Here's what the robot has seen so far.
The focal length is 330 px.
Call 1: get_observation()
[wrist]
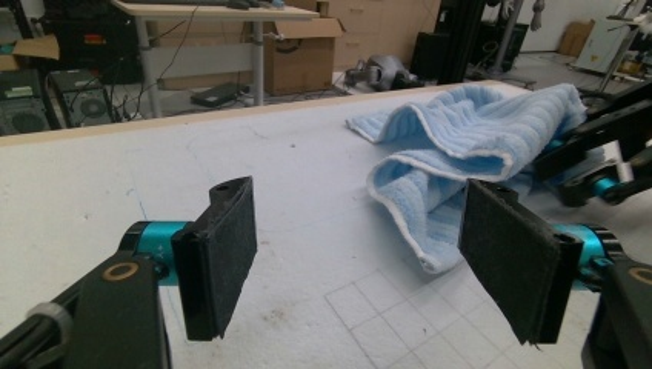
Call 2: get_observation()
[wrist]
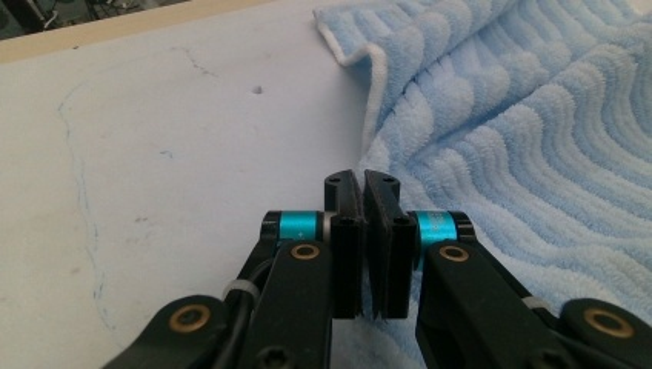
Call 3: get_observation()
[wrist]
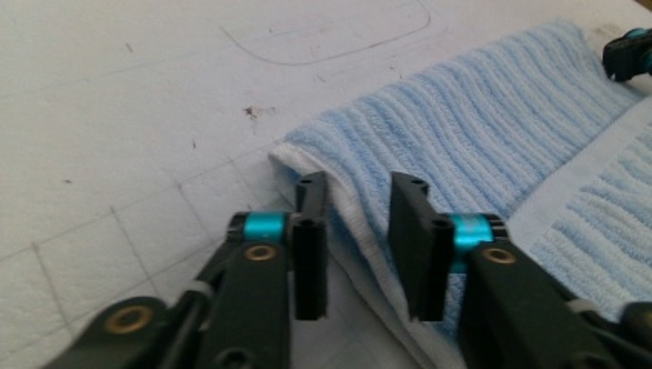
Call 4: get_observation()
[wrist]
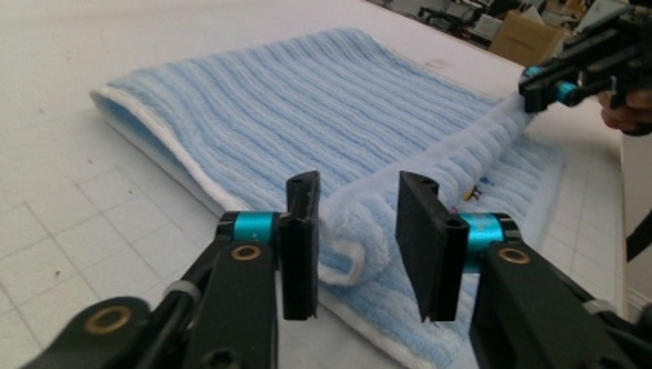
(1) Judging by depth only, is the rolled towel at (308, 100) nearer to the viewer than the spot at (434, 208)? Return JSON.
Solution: {"estimate": false}
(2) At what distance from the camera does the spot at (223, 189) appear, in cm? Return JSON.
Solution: {"estimate_cm": 16.6}
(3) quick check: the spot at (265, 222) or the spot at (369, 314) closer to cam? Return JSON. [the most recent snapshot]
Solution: {"estimate": "spot at (265, 222)"}
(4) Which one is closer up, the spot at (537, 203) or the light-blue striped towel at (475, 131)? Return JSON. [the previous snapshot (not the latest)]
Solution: {"estimate": "spot at (537, 203)"}
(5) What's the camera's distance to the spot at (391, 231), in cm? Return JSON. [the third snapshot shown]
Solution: {"estimate_cm": 9.5}
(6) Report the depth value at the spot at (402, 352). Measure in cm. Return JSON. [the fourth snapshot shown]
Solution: {"estimate_cm": 13.2}
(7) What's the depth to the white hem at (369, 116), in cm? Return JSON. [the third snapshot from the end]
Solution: {"estimate_cm": 14.5}
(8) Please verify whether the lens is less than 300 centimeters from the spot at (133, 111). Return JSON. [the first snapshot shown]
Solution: {"estimate": true}
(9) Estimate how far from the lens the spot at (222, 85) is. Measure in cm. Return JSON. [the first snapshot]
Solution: {"estimate_cm": 230.4}
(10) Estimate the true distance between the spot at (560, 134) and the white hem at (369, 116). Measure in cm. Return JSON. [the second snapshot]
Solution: {"estimate_cm": 9.2}
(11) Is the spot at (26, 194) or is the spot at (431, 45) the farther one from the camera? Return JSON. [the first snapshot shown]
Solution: {"estimate": "spot at (431, 45)"}
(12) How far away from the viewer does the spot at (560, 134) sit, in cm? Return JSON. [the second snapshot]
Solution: {"estimate_cm": 15.6}
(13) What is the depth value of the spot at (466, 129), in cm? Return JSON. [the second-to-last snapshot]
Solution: {"estimate_cm": 15.8}
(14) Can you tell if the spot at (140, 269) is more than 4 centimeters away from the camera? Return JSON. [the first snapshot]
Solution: {"estimate": true}
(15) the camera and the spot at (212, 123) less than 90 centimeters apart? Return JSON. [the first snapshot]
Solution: {"estimate": true}
